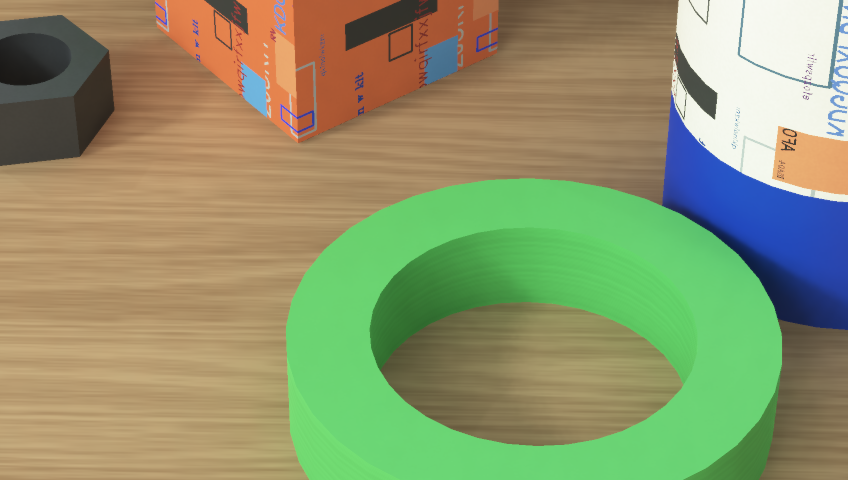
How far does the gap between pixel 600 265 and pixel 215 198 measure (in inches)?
4.30

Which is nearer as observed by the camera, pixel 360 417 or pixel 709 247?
pixel 360 417

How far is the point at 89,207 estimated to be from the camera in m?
0.643

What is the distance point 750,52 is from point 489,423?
106 millimetres

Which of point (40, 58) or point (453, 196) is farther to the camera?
point (40, 58)

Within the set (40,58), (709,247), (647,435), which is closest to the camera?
(647,435)

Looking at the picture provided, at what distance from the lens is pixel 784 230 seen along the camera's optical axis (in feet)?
1.943

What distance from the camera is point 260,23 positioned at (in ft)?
2.142

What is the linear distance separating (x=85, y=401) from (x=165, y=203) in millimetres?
77

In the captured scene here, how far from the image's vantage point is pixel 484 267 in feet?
1.984

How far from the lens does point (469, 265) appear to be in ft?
1.977

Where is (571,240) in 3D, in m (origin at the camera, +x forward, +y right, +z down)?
(0.599, 0.036, 0.000)

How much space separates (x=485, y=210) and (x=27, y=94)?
13.0 cm

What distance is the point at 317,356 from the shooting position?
0.562 metres

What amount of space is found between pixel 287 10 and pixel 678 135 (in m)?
0.108

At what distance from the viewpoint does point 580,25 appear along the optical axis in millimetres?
708

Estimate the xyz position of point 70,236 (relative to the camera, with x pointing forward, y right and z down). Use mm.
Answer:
(633, -91, -1)

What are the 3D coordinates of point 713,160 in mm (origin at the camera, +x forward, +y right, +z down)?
(596, 70, -19)

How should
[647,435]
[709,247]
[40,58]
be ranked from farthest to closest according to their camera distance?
[40,58] → [709,247] → [647,435]

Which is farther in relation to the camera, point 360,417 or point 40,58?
point 40,58

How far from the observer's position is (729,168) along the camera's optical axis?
0.593 metres

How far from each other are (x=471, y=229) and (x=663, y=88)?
0.360 ft

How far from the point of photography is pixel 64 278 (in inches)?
24.43
